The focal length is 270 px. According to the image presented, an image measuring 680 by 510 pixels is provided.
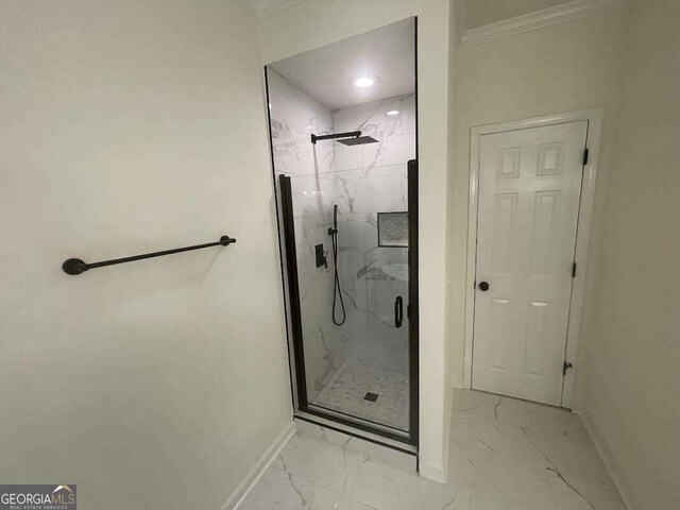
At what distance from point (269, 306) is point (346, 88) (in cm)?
170

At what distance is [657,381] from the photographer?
47.9 inches

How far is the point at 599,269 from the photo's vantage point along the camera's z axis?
1797 millimetres

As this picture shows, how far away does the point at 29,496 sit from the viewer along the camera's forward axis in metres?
0.76

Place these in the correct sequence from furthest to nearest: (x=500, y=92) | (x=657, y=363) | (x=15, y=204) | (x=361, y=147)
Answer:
(x=361, y=147) > (x=500, y=92) > (x=657, y=363) > (x=15, y=204)

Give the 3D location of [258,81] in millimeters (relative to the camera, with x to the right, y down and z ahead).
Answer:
(-468, -1000, 1529)

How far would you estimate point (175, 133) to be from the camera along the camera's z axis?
1092 millimetres

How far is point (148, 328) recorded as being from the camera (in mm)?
1010

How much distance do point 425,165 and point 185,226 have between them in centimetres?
113

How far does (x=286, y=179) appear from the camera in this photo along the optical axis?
172 cm

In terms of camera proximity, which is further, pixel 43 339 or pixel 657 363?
pixel 657 363

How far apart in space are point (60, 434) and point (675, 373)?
7.44 ft

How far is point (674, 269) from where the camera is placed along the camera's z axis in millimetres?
1141

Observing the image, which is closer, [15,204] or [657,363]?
[15,204]

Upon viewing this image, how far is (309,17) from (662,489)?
275 cm

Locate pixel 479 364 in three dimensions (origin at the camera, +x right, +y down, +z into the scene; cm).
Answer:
(119, 94, 227)

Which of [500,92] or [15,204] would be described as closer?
[15,204]

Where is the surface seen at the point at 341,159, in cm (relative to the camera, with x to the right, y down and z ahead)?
(1, -88, 246)

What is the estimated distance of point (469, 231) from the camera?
2.11 metres

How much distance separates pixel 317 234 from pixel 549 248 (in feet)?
5.69

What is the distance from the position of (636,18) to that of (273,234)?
2389mm

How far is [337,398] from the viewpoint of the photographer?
2107 millimetres

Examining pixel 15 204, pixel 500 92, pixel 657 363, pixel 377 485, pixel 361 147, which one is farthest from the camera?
pixel 361 147
